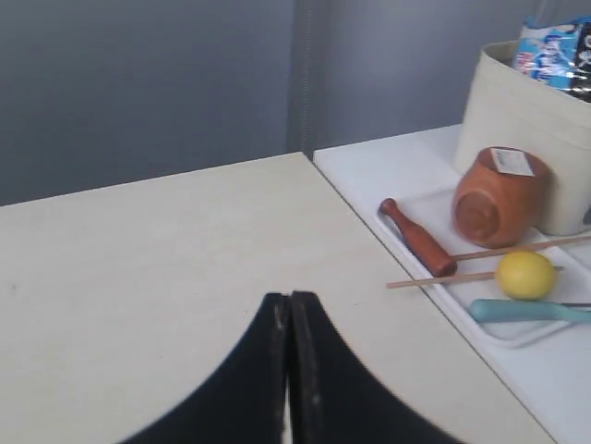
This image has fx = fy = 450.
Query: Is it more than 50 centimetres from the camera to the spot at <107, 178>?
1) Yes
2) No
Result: 1
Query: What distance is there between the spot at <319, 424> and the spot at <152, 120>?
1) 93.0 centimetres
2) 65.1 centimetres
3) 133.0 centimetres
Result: 1
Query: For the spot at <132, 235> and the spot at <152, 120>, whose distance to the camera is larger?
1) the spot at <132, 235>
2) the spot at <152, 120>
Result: 2
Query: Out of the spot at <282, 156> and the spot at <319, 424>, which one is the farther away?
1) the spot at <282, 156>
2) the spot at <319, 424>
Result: 1
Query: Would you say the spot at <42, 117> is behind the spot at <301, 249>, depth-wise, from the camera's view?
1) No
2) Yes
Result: 2
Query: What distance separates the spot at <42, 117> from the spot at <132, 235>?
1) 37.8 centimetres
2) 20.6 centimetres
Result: 1
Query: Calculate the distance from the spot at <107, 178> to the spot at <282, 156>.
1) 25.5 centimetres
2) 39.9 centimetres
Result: 2
